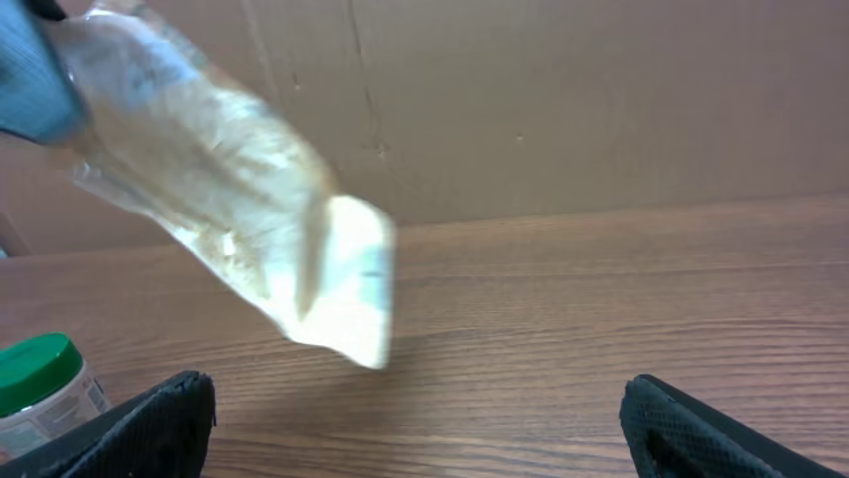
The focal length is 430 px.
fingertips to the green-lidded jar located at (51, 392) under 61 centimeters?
yes
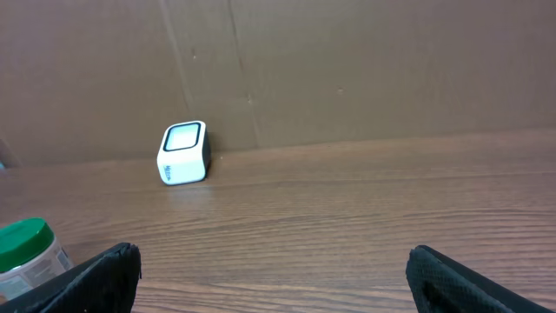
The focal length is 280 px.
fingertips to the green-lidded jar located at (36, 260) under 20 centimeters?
no
